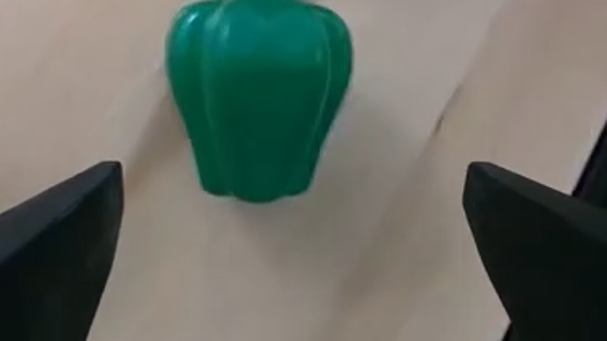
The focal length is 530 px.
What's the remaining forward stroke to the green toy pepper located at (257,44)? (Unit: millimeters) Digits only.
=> 20
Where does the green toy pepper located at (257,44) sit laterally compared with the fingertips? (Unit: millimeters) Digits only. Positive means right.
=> -10
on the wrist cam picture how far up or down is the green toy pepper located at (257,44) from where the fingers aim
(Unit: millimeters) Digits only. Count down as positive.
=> -26
